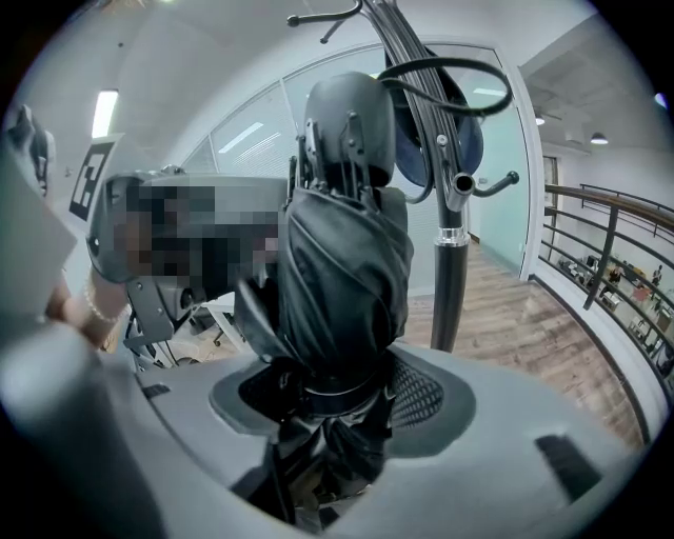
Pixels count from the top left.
distance camera the point at x=419, y=335
Use mm.
1082 mm
distance camera the umbrella near x=343, y=263
Use mm.
69 mm
distance camera the bright polished metal collar near x=451, y=239
Use mm.
185 mm
distance camera the point at x=427, y=245
Use mm.
1294 mm
distance camera the point at x=468, y=193
Use mm.
74 mm
